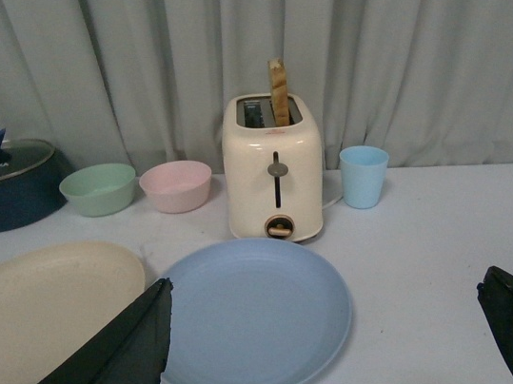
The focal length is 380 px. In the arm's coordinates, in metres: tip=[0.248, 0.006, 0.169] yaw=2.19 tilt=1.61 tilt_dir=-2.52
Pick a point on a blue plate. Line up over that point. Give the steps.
Blue plate: pixel (252, 315)
Going straight down, the gripper lands: below the picture
Offset right in the picture ≈ -0.049 m
Offset up in the picture ≈ 0.238 m
Picture right, in the arm's axes = (cos(yaw), sin(yaw)) = (cos(2.19), sin(2.19)) = (-0.580, 0.814)
Picture up, in the arm's axes = (-sin(yaw), cos(yaw)) = (-0.814, -0.580)
Move = offset right × picture right + offset up × picture up = -0.049 × (-0.580, 0.814) + 0.238 × (-0.814, -0.580) = (-0.165, -0.178) m
Target = tip + move = (0.248, 0.006) + (-0.165, -0.178) = (0.083, -0.172) m
Length of the move = √((-0.165)² + (-0.178)²) = 0.243 m
Lined up already (within 0.02 m)? 0.243 ≥ 0.02, so no
